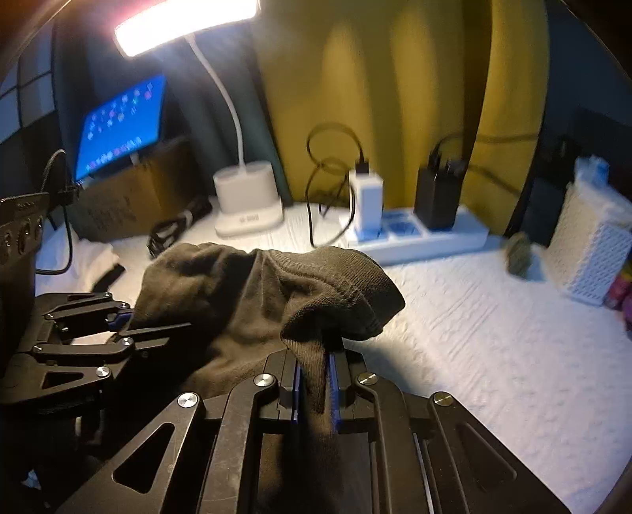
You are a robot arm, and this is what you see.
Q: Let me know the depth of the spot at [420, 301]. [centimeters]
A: 21.6
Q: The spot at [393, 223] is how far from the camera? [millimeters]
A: 270
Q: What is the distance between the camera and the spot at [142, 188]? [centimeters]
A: 30.0
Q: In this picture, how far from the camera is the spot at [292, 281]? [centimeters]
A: 11.3
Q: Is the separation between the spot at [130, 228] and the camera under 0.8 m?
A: Yes
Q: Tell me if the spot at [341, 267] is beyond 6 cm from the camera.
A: Yes
